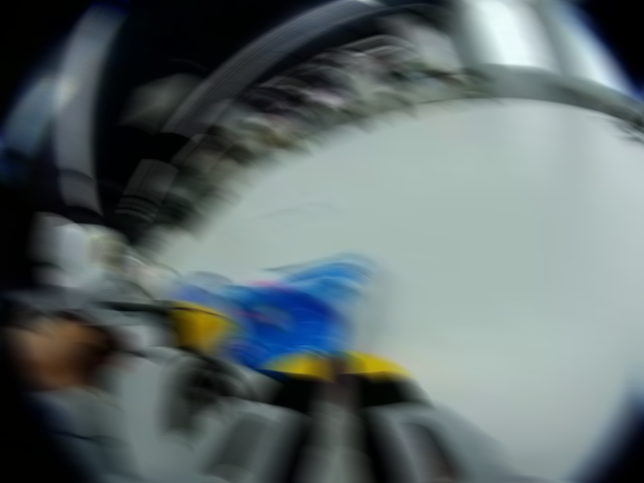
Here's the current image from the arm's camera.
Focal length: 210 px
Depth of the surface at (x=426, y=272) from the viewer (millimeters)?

154 mm from the camera.

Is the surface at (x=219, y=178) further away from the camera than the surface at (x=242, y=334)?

Yes

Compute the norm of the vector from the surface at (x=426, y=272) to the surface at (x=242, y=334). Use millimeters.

Around 171 mm.

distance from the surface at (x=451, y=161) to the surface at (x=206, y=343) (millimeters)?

About 367 mm.

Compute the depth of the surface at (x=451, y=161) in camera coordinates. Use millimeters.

Estimated at 256 mm.

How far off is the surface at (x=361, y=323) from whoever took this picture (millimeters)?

Approximately 148 mm.

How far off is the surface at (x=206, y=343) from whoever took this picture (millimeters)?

I'd say 146 mm.

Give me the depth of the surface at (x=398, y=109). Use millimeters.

2219 mm, roughly.

